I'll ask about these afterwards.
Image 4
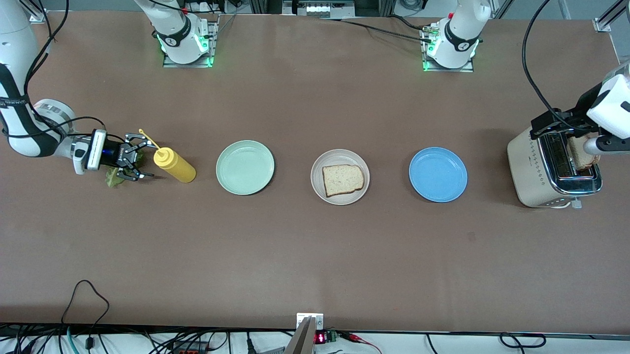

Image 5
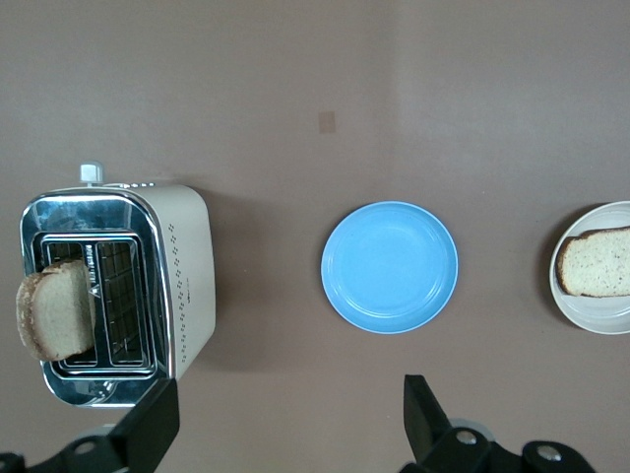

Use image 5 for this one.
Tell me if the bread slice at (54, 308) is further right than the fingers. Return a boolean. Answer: False
